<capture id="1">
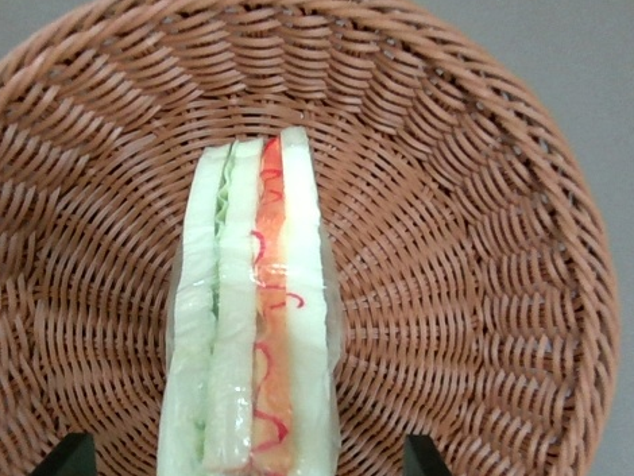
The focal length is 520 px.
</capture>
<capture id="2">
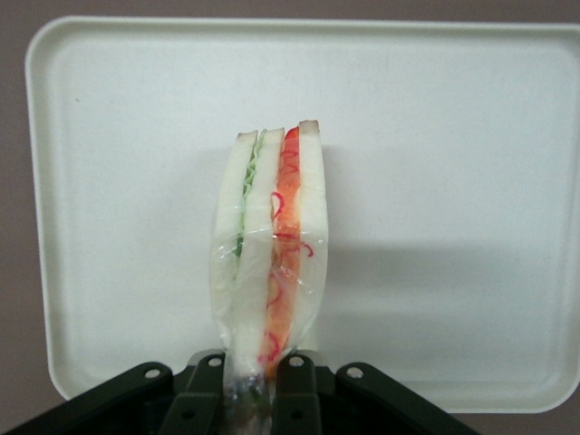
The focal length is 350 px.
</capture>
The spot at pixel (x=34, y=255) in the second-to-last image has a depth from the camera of 24.0 cm.
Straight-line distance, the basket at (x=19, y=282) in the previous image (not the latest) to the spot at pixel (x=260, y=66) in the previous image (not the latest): 14.8 cm.
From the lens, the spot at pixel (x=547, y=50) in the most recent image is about 23.4 cm away.
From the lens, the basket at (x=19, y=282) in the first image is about 23.6 cm away.
